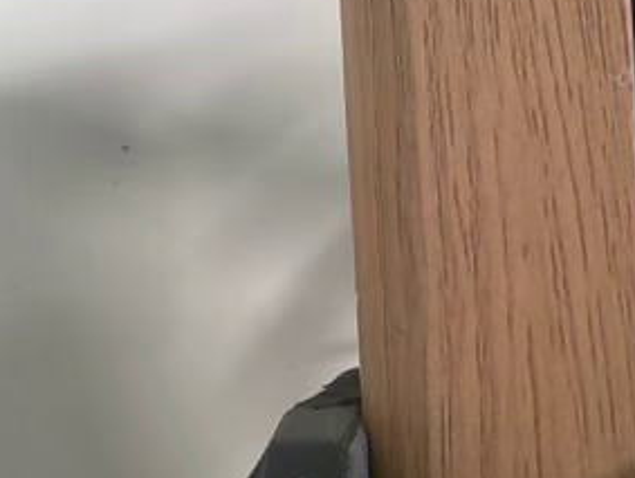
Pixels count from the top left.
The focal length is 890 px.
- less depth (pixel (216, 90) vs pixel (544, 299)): Pixel (544, 299)
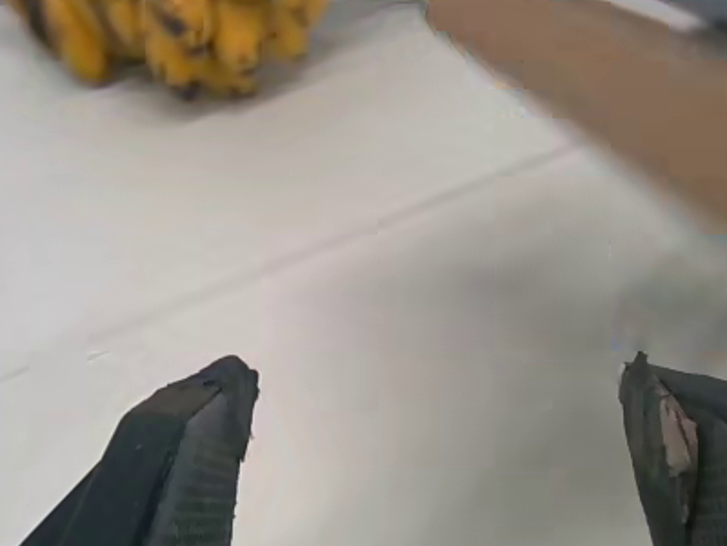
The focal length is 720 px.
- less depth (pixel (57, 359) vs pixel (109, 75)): Pixel (57, 359)
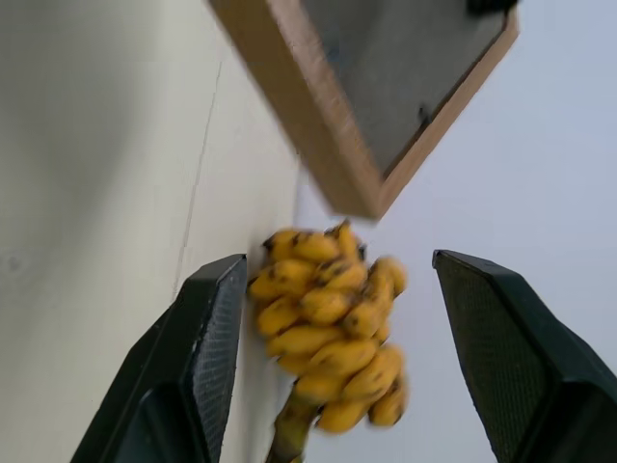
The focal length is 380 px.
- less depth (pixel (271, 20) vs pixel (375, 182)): Pixel (271, 20)
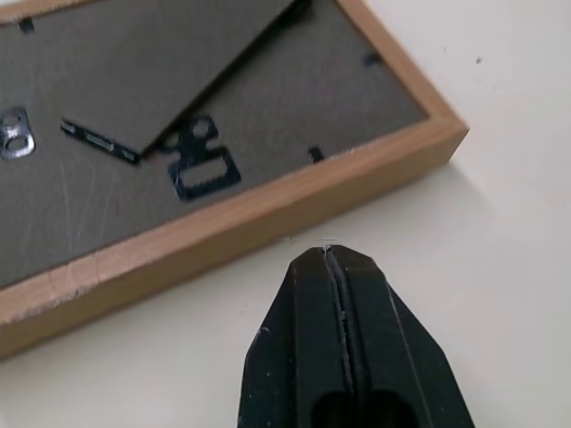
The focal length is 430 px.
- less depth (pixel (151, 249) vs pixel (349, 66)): Pixel (151, 249)
